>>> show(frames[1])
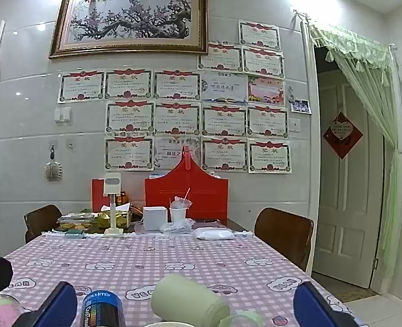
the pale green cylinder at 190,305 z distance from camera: 0.34m
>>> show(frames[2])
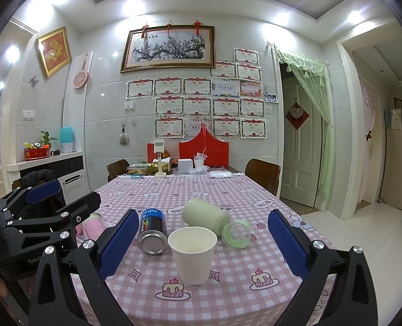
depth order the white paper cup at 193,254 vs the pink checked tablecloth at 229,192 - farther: The pink checked tablecloth
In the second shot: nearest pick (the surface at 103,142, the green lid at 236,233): The green lid at 236,233
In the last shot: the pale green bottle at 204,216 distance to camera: 0.36m
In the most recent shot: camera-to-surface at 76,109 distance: 1.31m
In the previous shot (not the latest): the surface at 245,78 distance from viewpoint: 1.60m
